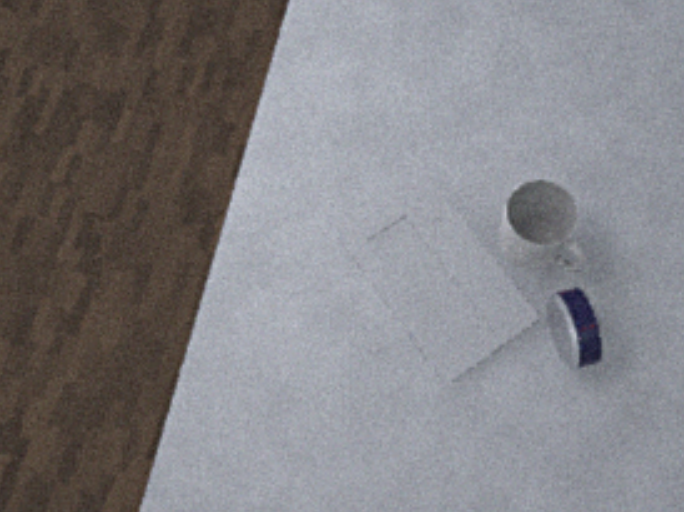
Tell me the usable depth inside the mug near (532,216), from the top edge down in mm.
85 mm
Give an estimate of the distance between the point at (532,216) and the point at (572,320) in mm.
175 mm
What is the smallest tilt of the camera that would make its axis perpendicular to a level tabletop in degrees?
21°
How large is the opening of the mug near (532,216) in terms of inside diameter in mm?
78 mm
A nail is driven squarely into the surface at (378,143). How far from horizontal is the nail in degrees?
90°
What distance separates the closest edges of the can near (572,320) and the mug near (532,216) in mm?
23 mm
